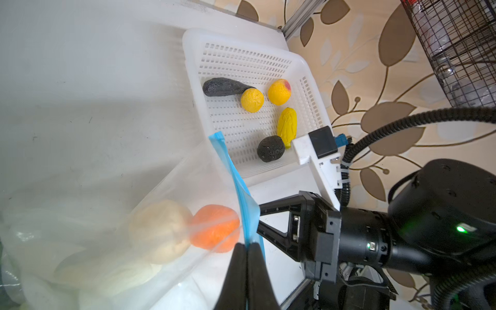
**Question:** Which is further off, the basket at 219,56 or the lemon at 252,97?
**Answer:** lemon

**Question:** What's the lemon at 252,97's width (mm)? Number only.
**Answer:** 52

